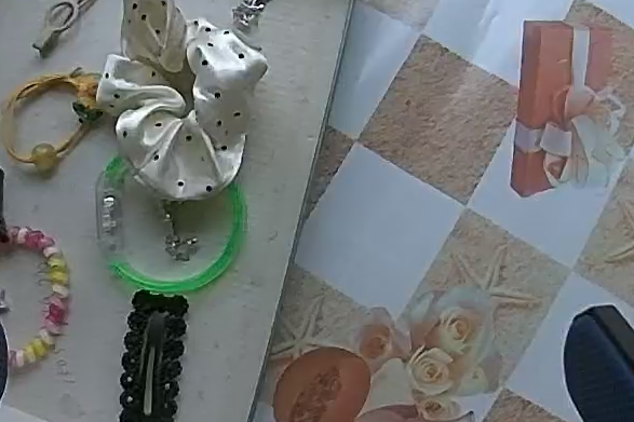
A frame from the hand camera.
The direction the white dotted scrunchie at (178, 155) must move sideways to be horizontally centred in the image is right.
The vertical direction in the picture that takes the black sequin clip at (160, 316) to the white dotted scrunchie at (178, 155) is up.
